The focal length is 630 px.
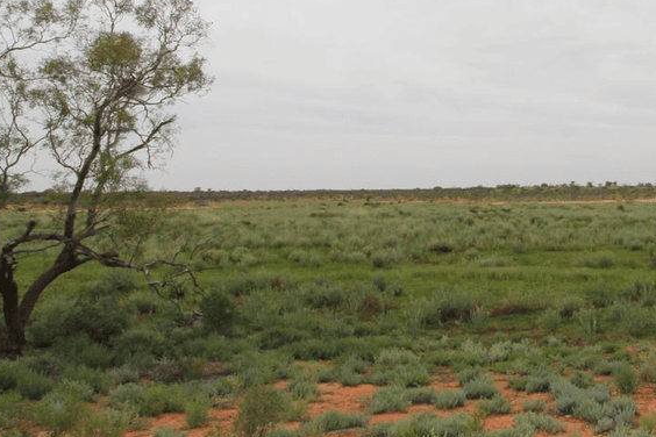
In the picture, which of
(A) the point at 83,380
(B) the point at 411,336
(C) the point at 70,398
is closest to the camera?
(C) the point at 70,398

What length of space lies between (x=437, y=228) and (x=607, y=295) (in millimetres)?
19363

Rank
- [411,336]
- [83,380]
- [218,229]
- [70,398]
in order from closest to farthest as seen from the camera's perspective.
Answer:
1. [70,398]
2. [83,380]
3. [411,336]
4. [218,229]

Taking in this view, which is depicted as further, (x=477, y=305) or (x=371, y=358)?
(x=477, y=305)

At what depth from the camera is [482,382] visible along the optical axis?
1127 cm

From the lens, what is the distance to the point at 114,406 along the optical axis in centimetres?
1222

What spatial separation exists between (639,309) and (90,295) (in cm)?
1573

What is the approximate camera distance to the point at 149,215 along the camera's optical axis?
651 inches

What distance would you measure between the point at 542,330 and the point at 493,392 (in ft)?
18.2

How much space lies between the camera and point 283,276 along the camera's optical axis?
2383 centimetres

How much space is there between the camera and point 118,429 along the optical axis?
28.0 ft

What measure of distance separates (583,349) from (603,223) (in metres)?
24.6

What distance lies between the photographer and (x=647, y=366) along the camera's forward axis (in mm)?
11177

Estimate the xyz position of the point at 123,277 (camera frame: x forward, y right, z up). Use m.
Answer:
(24.98, -6.67, -1.92)

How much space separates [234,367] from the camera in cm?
1465

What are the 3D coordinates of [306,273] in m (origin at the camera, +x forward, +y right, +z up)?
(25.11, -0.51, -2.03)

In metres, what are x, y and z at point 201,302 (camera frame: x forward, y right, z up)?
(18.17, -2.99, -2.12)

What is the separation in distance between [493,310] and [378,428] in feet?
30.8

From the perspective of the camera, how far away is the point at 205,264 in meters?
27.8

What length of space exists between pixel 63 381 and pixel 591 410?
9340 millimetres

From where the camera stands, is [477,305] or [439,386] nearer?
[439,386]

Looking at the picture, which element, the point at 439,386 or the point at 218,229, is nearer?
the point at 439,386

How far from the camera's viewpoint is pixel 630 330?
14783mm
